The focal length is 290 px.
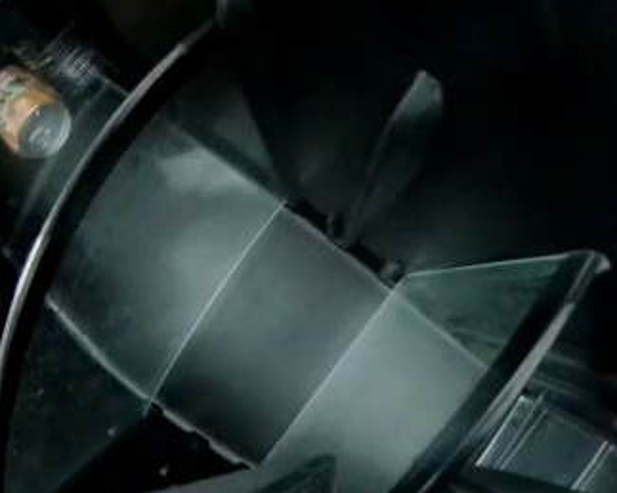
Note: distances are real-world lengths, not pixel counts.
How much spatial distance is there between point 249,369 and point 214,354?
0.130 ft

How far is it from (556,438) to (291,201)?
39.9 centimetres

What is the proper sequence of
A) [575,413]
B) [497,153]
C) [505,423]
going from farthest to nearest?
[505,423]
[575,413]
[497,153]

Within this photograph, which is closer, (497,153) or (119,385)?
(497,153)

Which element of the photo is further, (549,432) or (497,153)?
(549,432)

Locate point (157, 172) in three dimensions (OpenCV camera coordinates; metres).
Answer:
(-0.159, -0.081, 0.307)

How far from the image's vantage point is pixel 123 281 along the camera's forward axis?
0.985 ft

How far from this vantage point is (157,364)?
291mm

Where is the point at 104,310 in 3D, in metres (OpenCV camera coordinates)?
(-0.231, 0.059, 0.299)

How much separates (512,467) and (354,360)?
256 mm

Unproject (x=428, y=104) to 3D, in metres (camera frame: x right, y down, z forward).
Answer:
(0.031, -0.041, 0.075)

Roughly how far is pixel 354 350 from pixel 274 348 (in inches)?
3.26

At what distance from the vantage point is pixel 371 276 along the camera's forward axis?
286 mm

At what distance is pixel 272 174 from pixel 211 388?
22.4 centimetres

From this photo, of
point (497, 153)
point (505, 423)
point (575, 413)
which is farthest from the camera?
point (505, 423)

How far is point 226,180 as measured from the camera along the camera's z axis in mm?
305

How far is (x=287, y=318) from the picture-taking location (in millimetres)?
287

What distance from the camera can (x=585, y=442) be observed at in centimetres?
16.7

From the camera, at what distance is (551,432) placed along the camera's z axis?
0.212 meters

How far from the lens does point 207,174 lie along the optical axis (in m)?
0.306

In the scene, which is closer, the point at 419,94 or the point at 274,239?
the point at 419,94

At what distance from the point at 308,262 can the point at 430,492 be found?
0.241 m

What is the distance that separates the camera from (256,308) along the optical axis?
290 millimetres
